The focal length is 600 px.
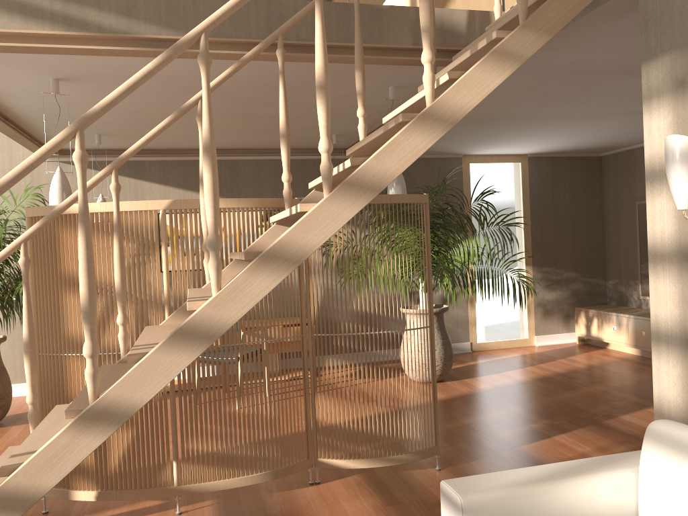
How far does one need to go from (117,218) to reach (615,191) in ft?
21.3

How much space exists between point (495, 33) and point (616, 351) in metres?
5.54

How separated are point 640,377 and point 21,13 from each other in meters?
5.63

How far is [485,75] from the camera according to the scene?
2.32 meters

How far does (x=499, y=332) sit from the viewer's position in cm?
739

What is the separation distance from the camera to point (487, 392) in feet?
17.4

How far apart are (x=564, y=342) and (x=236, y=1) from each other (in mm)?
6604

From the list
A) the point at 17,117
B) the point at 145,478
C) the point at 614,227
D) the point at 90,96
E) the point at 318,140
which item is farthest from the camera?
the point at 614,227

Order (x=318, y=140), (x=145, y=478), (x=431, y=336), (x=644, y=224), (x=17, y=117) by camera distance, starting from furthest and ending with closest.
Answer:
1. (x=644, y=224)
2. (x=318, y=140)
3. (x=17, y=117)
4. (x=431, y=336)
5. (x=145, y=478)

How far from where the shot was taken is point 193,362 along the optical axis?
3.13 meters

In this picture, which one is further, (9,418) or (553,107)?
(9,418)

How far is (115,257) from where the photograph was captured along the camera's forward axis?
2.88m

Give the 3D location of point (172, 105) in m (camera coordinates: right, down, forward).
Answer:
(-1.29, -1.15, 4.47)

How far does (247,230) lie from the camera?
3.21m

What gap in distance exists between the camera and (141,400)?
202 cm

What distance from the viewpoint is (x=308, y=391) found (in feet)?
11.2

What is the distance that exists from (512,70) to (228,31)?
1.56m

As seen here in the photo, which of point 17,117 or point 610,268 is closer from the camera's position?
point 17,117

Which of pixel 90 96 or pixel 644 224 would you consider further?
pixel 644 224

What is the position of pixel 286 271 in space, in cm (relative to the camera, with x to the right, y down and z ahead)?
(-21, 5, 214)

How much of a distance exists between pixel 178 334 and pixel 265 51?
1825 millimetres

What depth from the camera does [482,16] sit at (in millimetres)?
3488

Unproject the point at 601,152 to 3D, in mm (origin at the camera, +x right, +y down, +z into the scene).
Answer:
(3290, -1343, 7609)
